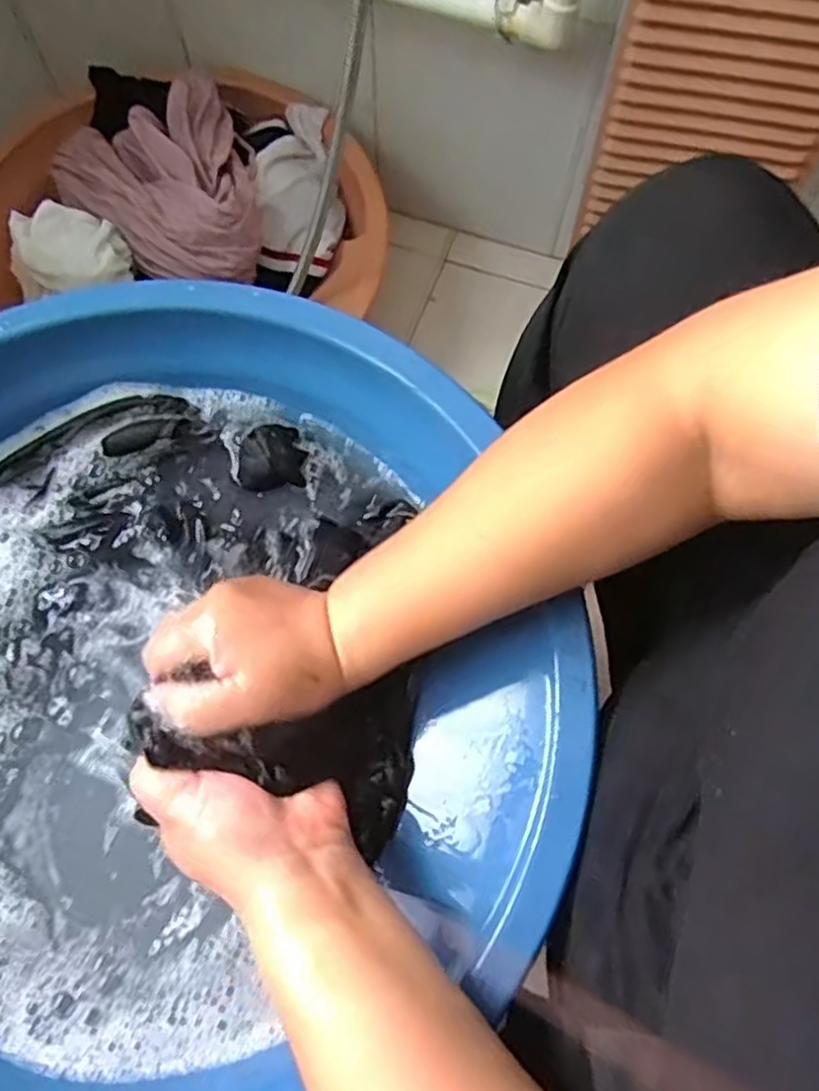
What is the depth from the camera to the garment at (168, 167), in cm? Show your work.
Edge pixels: (52, 176), (255, 176)
Real size across the line of sight ~ 21.6 cm
Size in the image = 255 - 52 = 203 px
Focal length ~ 730 px
Distance = focal length * real size / size in the image = 730 * 21.6 / 203 = 77.7 cm
